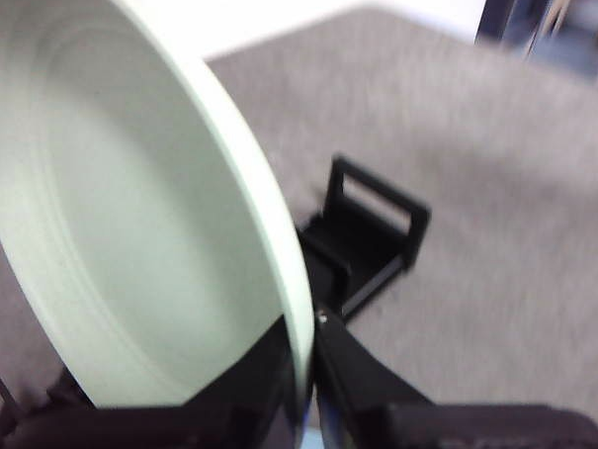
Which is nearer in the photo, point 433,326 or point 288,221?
point 288,221

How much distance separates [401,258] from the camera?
446mm

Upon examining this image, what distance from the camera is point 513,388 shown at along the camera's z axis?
378 millimetres

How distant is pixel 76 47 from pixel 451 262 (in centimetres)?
41.5

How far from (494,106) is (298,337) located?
732 mm

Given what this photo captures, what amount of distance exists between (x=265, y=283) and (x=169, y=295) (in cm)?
5.9

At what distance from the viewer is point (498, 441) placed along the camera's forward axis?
5.2 centimetres

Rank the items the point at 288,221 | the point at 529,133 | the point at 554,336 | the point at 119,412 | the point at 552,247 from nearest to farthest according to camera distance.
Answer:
the point at 119,412 → the point at 288,221 → the point at 554,336 → the point at 552,247 → the point at 529,133

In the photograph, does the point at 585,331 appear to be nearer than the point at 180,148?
No

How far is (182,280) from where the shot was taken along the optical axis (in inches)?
6.67

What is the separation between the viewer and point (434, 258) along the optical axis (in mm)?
481

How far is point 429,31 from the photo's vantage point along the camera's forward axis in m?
0.93

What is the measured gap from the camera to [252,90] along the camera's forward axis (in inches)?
28.32

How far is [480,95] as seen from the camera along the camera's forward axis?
746 millimetres

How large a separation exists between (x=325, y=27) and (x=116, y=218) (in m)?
0.84

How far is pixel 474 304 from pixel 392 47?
1.942ft

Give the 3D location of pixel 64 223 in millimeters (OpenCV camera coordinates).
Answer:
(-104, -1, 202)

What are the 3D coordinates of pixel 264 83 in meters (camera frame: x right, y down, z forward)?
(-0.056, -0.230, 0.737)

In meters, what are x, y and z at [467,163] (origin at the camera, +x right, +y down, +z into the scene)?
(0.228, -0.083, 0.608)

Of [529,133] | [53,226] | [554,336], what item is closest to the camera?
[53,226]

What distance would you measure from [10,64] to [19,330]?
30.9 cm

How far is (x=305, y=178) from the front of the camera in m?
0.57

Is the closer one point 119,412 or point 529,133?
point 119,412
